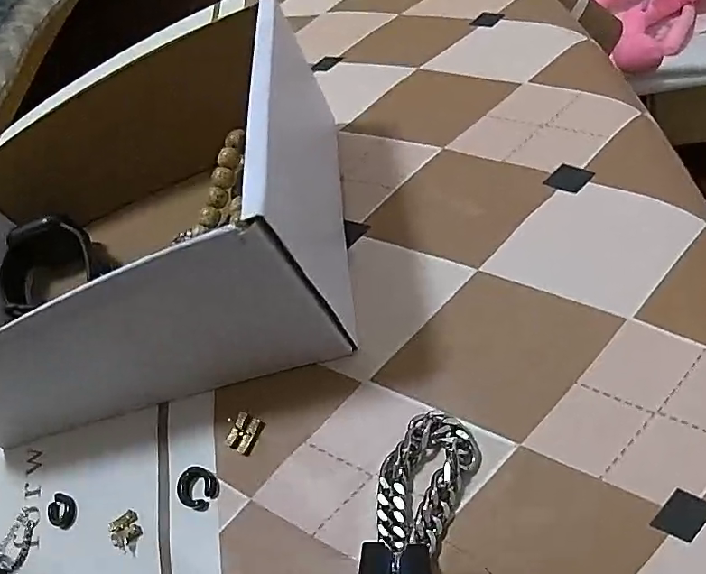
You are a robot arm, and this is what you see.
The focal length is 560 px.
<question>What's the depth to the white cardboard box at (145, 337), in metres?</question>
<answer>0.156</answer>
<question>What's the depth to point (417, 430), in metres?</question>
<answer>0.158</answer>
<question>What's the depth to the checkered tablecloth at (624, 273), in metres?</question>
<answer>0.162</answer>
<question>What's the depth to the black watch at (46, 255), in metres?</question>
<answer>0.250</answer>
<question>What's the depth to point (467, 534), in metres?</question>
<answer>0.137</answer>
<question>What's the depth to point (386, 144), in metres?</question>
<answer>0.226</answer>
